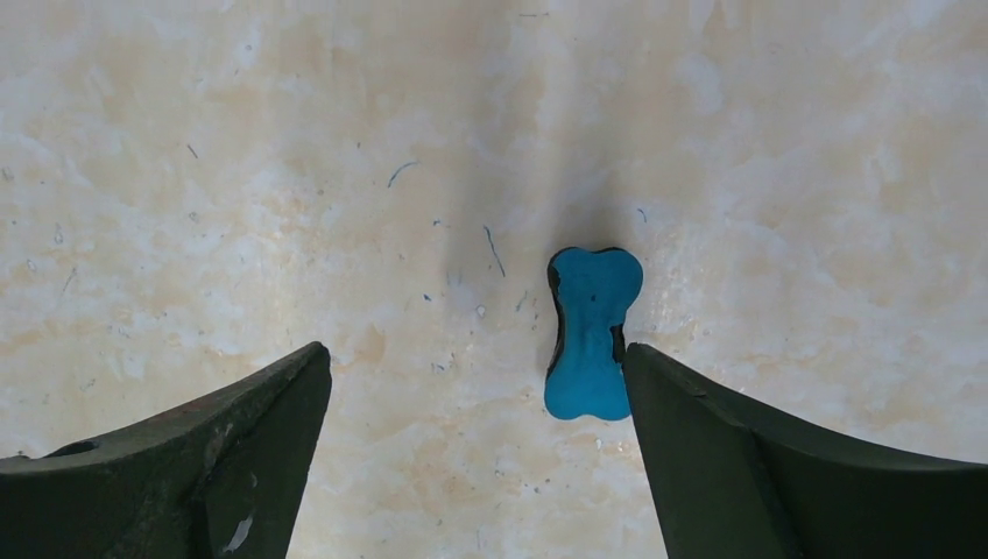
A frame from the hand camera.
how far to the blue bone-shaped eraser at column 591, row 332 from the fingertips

about 0.072 m

